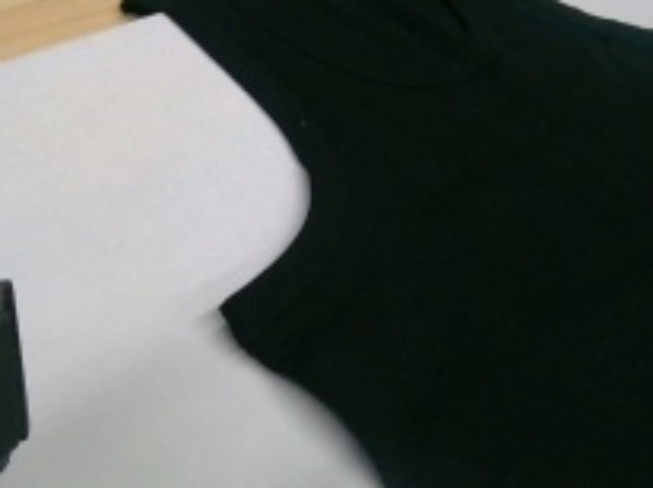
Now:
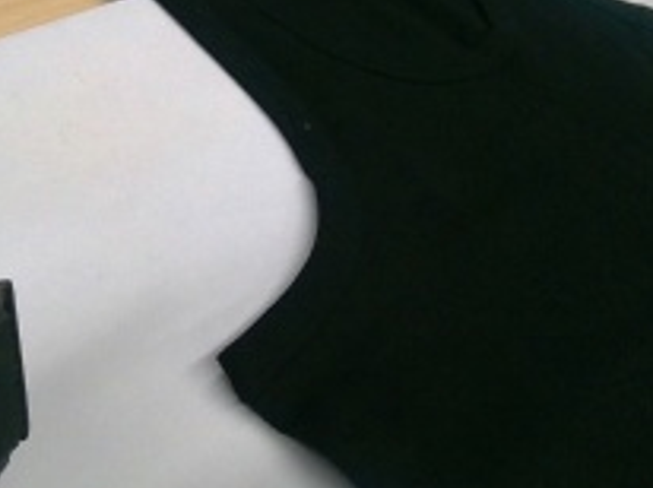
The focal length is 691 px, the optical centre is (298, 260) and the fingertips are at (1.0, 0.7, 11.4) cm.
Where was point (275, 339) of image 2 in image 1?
[270, 296]
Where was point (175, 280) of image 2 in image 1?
[184, 249]
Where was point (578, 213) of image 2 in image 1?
[545, 197]
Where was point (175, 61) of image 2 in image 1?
[187, 69]
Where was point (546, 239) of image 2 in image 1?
[516, 217]
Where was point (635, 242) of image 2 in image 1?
[597, 221]
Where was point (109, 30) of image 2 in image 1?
[129, 44]
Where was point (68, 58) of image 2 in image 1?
[93, 68]
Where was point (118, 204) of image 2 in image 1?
[134, 188]
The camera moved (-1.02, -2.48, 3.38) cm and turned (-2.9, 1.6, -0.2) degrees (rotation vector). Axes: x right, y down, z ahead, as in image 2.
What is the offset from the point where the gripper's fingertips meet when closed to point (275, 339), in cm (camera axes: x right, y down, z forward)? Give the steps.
Same point in image 1: (270, 296)
Lens distortion: small
Without the rotation = (270, 296) rotated by (2.9, -1.6, 0.2) degrees = (251, 261)
Parallax in y = 261 - 339 = -78 px
Pixels from centre = 261 - 260 = 1 px
Depth = (focal length * move down - pixels from centre * move ahead) / parallax = (691 * (-2.48) - 1 * 3.38) / (-78) = (-1713.68 - 3.38) / (-78) = -1717.06 / (-78) = 22.0 cm
Right of the camera = (x - centre x) * depth / focal length = (275 - 298) * 22.0 / 691 = -0.7 cm
Down from the camera = (y - centre y) * depth / focal length = (339 - 260) * 22.0 / 691 = 2.5 cm
From the fingertips = (right, down, depth) - fingertips = (-0.7, 2.5, 22.0) - (1.0, 0.7, 11.4) = (-1.7, 1.8, 10.6) cm
Between the fingers? no
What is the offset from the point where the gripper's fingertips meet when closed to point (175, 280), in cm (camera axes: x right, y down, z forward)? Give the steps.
Same point in image 1: (184, 249)
Lens distortion: small
Without the rotation = (184, 249) rotated by (2.9, -1.6, 0.2) degrees = (164, 213)
Parallax in y = 213 - 280 = -67 px
Pixels from centre = 213 - 260 = -47 px
Depth = (focal length * move down - pixels from centre * move ahead) / parallax = (691 * (-2.48) - (-47) * 3.38) / (-67) = (-1713.68 - (-158.86)) / (-67) = -1554.82 / (-67) = 23.2 cm
Right of the camera = (x - centre x) * depth / focal length = (175 - 298) * 23.2 / 691 = -4.1 cm
Down from the camera = (y - centre y) * depth / focal length = (280 - 260) * 23.2 / 691 = 0.7 cm
From the fingertips = (right, down, depth) - fingertips = (-4.1, 0.7, 23.2) - (1.0, 0.7, 11.4) = (-5.1, 0.0, 11.8) cm
Between the fingers? no
